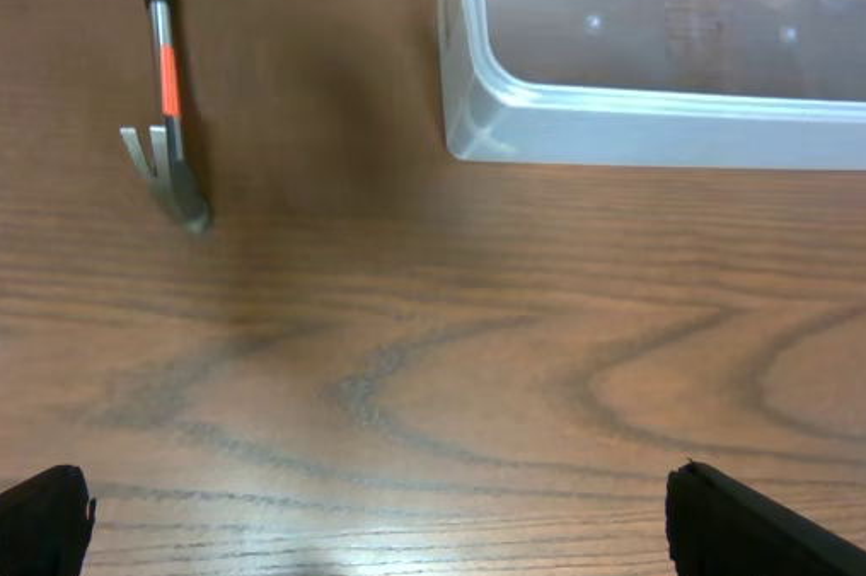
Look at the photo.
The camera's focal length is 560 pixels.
**Question:** How far is the container seen at (773, 79) from me, looking through this camera?
**Answer:** The depth is 313 mm.

**Question:** How far laterally do the gripper fingers have to travel to be aligned with the container seen at (773, 79)?
**Answer:** 215 mm to the right, roughly.

**Question:** For the gripper to line up with the container seen at (773, 79), what vertical move in the gripper frame is needed?
**Answer:** That's 46 mm up, gripper frame.

